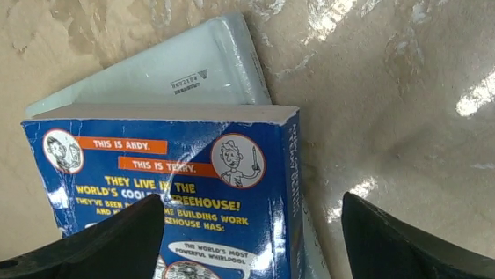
[request] The whitish book @ x=186, y=67: still ahead of the fingertips after they advance 4 cm in the direction they face? Answer yes or no.
[reply] Yes.
[request] Is the whitish book @ x=186, y=67 leftwards compared to the claw? Answer yes or no.
[reply] Yes.
[request] How far should you strafe to line up with the blue illustrated book @ x=186, y=208? Use cm. Round it.
[reply] 3 cm to the left, more or less.
